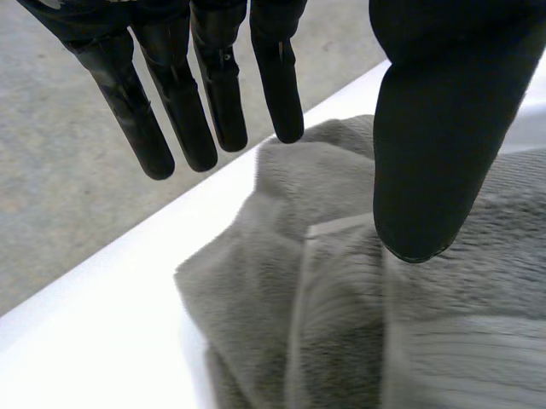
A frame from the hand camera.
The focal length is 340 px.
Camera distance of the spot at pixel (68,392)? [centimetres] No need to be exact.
28 centimetres
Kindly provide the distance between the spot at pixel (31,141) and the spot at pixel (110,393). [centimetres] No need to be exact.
47 centimetres
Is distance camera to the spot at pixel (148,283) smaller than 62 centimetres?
yes
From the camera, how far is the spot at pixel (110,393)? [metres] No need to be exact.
0.25 metres
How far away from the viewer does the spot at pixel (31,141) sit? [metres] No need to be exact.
0.54 metres
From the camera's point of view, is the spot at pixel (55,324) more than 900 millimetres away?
no
